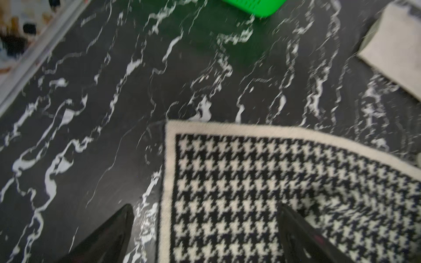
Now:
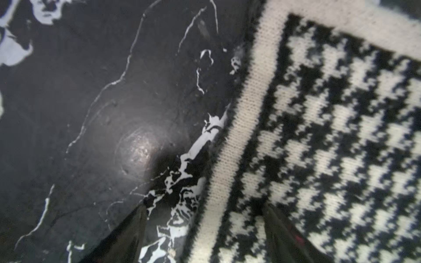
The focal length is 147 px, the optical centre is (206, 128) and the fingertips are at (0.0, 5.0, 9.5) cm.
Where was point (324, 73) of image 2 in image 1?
[195, 150]
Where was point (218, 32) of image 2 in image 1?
[151, 139]
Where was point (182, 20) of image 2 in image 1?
[137, 137]
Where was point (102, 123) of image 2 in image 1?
[104, 187]
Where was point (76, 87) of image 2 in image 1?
[92, 174]
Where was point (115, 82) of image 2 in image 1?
[109, 167]
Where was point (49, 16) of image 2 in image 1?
[81, 148]
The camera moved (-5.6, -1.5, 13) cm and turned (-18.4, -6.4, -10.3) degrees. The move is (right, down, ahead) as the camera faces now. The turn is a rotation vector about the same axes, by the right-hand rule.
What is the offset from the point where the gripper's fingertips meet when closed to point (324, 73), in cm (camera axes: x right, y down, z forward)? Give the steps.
Same point in image 1: (195, 150)
Lens distortion: small
Corrected for the turn = (195, 150) rotated by (18.4, 6.4, 10.3) degrees = (212, 102)
Parallax in x = 212 - 324 = -112 px
Pixels from centre = 212 - 206 = 6 px
Depth = (focal length * move right - pixels from centre * move ahead) / parallax = (147 * (-5.6) - 6 * 13) / (-112) = (-823.2 - 78) / (-112) = -901.2 / (-112) = 8.0 cm
Right of the camera ~ 6.4 cm
Down from the camera ~ -2.8 cm
Offset = (right, down, depth) - fingertips = (6.4, -2.8, 8.0) - (0.0, 5.0, 9.5) = (6.4, -7.8, -1.5) cm
Would the fingertips close on that exact spot? no
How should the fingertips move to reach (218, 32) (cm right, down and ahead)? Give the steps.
Same point in image 1: (151, 139)
Lens distortion: small, but non-square pixels can throw off triangulation
Depth ~ 7.8 cm
Right of the camera ~ 0.6 cm
Down from the camera ~ -4.8 cm
Offset = (right, down, depth) - fingertips = (0.6, -4.8, 7.8) - (0.0, 5.0, 9.5) = (0.6, -9.8, -1.7) cm
Would the fingertips close on that exact spot? no
